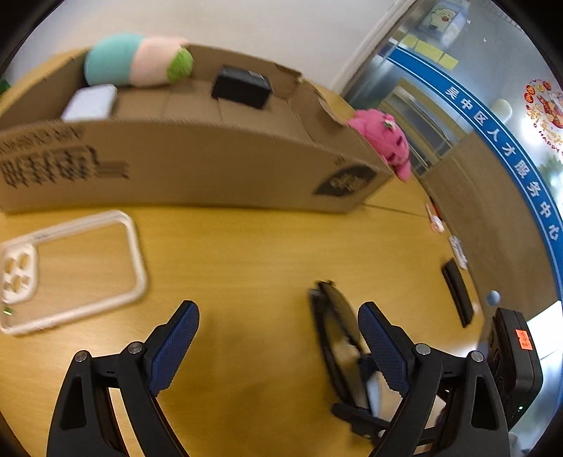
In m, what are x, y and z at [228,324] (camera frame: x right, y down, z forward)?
(-0.037, 0.060, 0.148)

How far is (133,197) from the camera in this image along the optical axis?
5.70 inches

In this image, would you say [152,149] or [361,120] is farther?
[361,120]

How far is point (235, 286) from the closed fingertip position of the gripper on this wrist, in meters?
0.05

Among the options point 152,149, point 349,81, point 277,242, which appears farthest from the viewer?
point 349,81

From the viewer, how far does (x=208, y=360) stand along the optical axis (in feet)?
0.42

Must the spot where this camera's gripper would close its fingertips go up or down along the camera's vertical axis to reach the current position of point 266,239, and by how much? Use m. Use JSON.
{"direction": "up", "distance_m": 0.038}

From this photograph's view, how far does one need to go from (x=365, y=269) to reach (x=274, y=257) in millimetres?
124

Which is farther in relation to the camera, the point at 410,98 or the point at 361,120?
the point at 410,98

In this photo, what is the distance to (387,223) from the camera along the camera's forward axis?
347 millimetres

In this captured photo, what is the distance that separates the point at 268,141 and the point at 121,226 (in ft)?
0.44

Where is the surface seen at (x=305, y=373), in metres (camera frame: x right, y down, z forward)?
(0.023, 0.107, 0.153)

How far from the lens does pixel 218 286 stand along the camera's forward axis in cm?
16.0

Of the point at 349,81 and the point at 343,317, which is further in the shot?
the point at 349,81

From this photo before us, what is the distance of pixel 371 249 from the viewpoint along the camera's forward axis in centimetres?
27.8

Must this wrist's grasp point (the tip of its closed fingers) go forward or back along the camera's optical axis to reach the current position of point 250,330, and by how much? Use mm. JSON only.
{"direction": "forward", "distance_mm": 23}

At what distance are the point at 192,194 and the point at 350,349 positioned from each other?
7.38 inches

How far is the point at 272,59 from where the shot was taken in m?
0.68

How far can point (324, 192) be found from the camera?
0.730 feet

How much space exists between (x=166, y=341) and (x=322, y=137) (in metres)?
0.37

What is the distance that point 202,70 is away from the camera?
12.21 inches

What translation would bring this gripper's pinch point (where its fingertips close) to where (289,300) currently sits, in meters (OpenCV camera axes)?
(0.010, 0.015, 0.052)

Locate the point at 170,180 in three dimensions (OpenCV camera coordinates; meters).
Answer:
(-0.082, -0.047, 0.146)

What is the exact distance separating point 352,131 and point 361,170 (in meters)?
0.13

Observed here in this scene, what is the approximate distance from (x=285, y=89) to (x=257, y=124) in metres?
0.20

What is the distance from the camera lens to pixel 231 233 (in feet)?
0.62

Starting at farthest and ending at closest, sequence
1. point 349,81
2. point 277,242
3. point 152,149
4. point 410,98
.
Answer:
point 349,81
point 410,98
point 277,242
point 152,149
